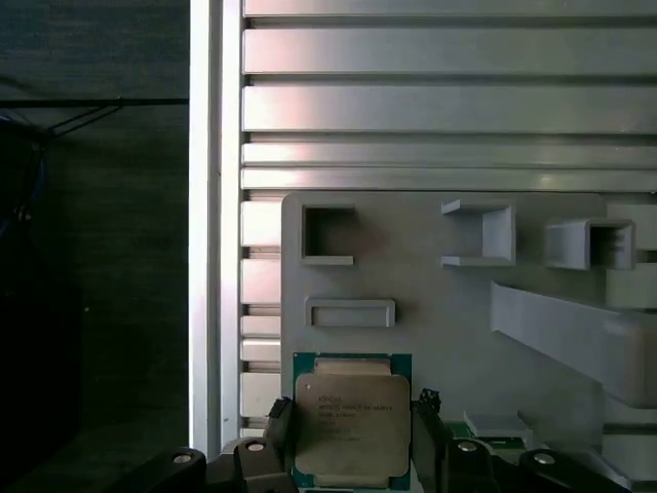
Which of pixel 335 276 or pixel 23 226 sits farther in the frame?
pixel 23 226

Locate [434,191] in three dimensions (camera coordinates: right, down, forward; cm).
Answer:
(7.3, -4.1, 27.7)

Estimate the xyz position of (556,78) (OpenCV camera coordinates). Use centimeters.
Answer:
(15.8, -11.9, 27.6)

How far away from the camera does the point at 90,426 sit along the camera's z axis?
1.147 metres

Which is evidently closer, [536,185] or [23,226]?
[536,185]

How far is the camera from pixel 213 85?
28.4 cm

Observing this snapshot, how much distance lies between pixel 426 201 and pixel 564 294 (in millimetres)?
112

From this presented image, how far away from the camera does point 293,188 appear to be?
283mm

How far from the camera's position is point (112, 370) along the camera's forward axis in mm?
1143

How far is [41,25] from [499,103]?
140.7cm

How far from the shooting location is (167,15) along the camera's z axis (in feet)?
3.739

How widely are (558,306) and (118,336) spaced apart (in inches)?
47.20

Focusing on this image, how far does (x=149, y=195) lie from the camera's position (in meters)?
1.139

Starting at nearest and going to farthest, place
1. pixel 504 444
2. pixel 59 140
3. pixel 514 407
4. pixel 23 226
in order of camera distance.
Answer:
pixel 504 444 < pixel 514 407 < pixel 23 226 < pixel 59 140

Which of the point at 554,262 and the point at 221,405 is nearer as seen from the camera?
the point at 554,262

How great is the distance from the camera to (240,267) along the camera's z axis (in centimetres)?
28.6

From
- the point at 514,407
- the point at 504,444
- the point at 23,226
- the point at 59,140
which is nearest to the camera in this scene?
the point at 504,444

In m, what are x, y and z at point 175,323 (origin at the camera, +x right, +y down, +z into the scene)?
(-0.426, 0.198, 1.135)

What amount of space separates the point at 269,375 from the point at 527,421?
0.179 metres

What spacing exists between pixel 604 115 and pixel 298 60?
0.212 metres

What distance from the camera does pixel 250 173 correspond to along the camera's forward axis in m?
0.283

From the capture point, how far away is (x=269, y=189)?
0.931 feet

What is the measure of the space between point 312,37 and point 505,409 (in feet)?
0.940
